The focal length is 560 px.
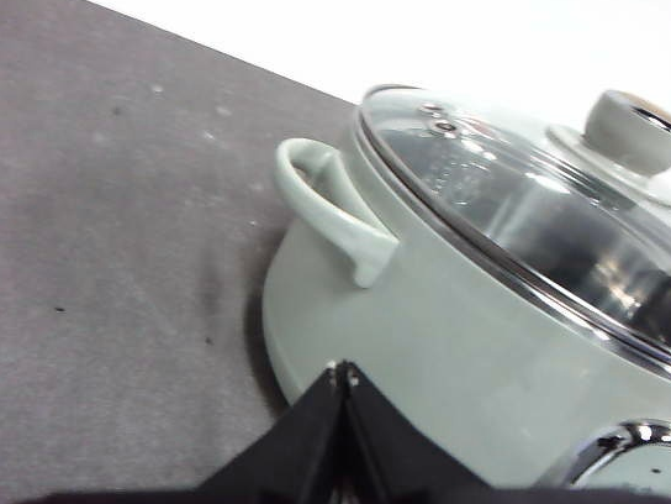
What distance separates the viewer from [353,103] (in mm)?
799

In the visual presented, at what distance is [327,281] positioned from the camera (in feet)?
0.781

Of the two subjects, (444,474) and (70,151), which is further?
(70,151)

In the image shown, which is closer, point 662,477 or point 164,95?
point 662,477

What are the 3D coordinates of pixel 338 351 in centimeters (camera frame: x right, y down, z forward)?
(0.1, 4.1, 23.1)

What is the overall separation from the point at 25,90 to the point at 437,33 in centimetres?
52.7

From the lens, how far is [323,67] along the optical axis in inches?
30.05

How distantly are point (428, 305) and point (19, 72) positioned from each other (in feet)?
1.336

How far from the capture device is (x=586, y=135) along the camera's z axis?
0.264 meters

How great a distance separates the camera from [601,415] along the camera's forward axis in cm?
18.5

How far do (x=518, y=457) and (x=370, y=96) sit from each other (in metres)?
0.171

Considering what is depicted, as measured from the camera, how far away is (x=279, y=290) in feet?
0.920

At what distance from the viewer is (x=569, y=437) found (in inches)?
7.47

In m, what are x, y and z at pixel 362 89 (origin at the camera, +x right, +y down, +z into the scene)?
(0.037, -0.227, 0.793)

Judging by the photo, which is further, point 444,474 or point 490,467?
point 490,467

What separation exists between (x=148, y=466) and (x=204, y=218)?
200mm

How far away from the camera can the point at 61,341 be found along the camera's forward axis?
0.845ft
